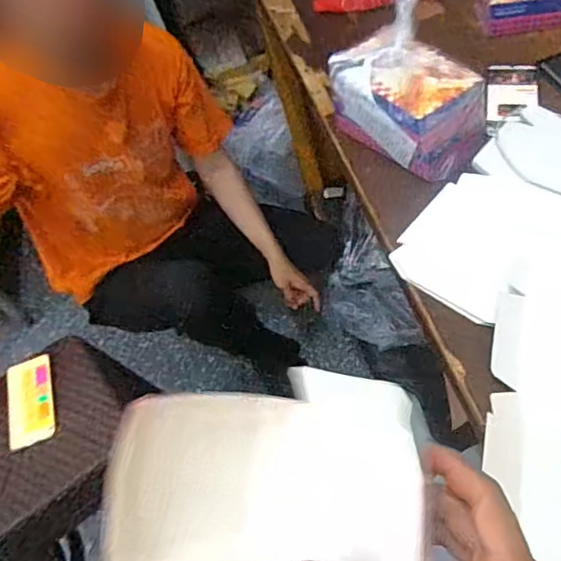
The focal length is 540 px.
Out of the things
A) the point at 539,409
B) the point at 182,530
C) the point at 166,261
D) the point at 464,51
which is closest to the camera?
the point at 182,530

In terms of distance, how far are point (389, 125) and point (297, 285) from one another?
70.7 centimetres

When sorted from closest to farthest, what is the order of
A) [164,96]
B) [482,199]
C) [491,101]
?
[482,199] → [491,101] → [164,96]

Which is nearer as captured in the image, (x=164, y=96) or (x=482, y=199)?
(x=482, y=199)

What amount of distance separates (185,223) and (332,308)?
0.410m

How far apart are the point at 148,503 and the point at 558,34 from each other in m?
0.876

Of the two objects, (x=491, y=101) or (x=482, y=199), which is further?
(x=491, y=101)

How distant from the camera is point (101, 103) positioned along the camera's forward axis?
1.071 meters

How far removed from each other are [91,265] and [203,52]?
92.5 centimetres

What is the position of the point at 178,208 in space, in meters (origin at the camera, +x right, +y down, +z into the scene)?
(-0.216, -0.164, 1.328)

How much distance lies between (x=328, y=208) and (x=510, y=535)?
4.563ft

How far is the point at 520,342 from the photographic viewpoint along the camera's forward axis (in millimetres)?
527

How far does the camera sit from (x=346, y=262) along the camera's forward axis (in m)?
1.360

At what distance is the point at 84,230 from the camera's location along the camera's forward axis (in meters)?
1.221

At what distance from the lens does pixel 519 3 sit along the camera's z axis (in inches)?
31.71

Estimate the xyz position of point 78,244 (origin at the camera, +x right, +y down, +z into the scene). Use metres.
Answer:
(-0.398, -0.074, 1.239)

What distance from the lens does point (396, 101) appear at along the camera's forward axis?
641mm

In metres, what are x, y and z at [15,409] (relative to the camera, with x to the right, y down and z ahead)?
(-0.417, 0.213, 0.996)

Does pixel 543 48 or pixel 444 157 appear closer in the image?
pixel 444 157

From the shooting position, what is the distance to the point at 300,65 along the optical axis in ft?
2.955

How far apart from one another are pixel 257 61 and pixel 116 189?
35.62 inches

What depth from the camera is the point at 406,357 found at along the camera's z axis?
4.023 ft

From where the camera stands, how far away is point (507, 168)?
2.119ft
